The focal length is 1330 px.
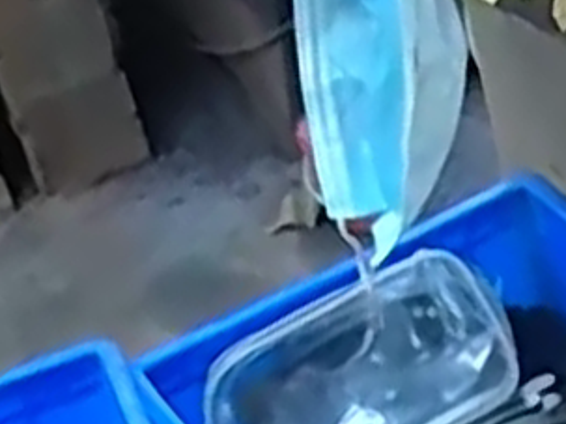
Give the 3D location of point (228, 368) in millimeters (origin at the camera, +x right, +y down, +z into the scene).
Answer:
(-33, 97, 827)

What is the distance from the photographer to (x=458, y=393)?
32.16 inches

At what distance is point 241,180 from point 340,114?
1.62 m

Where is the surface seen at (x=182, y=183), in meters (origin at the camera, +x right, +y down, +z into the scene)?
(-0.167, -0.047, 2.255)

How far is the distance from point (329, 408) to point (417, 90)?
299mm

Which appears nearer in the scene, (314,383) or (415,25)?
(415,25)

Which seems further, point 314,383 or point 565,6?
point 314,383

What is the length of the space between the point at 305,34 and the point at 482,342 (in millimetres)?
271

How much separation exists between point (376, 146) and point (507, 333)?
26.3cm

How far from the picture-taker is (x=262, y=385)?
2.726 feet

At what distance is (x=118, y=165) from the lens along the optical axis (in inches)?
88.02

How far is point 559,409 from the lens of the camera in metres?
0.80

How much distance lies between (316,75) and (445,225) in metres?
0.25

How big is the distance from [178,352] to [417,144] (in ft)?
0.97

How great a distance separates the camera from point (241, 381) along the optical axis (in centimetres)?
83.1

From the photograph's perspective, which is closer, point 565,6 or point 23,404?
point 565,6

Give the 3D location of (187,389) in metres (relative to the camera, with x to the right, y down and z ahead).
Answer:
(-0.058, 0.109, 0.826)

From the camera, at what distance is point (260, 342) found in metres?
0.83

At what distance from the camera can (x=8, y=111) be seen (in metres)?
2.13

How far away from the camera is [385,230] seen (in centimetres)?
62.0

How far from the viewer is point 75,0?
6.980 feet
